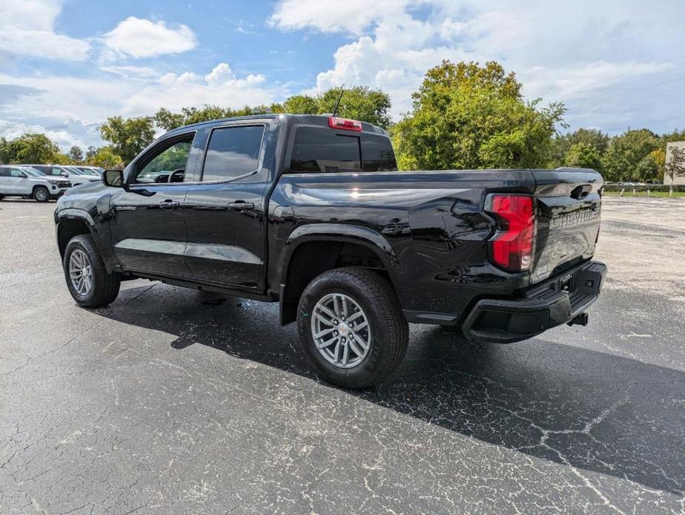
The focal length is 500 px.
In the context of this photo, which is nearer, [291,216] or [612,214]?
[291,216]

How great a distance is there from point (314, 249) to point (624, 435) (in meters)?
2.35

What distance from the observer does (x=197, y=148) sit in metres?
4.51

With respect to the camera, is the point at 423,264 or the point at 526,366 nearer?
the point at 423,264

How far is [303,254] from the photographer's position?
3797mm

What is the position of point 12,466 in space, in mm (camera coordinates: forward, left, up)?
(2637, 1754, -1108)

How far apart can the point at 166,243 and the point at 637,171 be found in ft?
247

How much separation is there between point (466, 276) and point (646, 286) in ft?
16.8

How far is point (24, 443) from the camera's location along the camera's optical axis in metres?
2.85

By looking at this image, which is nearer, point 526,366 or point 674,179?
point 526,366

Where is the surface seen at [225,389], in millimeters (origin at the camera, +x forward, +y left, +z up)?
(3537, 832, -943)

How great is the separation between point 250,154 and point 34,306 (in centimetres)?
343

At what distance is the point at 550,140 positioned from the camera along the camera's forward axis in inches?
721

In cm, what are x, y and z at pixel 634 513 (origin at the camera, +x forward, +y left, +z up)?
(228, -134, -118)

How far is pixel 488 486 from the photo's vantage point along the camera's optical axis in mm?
2480

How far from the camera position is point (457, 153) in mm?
19078

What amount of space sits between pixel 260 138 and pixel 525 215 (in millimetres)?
2255

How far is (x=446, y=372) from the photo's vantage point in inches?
153

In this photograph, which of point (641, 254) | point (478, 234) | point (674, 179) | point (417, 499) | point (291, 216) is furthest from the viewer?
point (674, 179)

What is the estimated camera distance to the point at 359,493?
2438 mm

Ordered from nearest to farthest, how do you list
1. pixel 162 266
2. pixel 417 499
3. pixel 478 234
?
pixel 417 499, pixel 478 234, pixel 162 266

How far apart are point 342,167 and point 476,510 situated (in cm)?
299

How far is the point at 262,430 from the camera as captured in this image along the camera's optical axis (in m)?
2.99
